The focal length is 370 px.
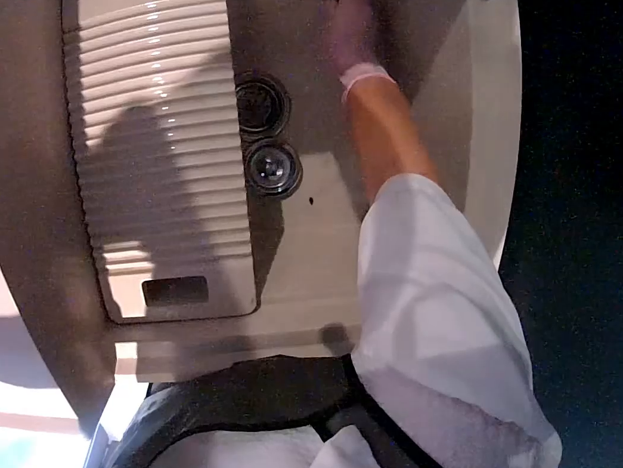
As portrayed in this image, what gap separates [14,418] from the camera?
0.881 feet

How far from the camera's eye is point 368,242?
0.253 meters

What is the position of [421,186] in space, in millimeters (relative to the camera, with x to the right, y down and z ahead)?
(81, -36, 259)

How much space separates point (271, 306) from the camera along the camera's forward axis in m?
0.462

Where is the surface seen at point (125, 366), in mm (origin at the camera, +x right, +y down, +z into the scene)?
(-230, 165, 393)

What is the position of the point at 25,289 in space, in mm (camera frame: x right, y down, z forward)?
(-249, 43, 246)

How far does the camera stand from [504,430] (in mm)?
138

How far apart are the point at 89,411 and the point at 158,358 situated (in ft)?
0.364

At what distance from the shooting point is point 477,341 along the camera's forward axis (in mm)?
161

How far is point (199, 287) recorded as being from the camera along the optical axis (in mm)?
413

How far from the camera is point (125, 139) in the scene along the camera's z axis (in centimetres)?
36.0

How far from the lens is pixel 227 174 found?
0.389 meters

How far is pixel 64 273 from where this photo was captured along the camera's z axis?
1.023 feet
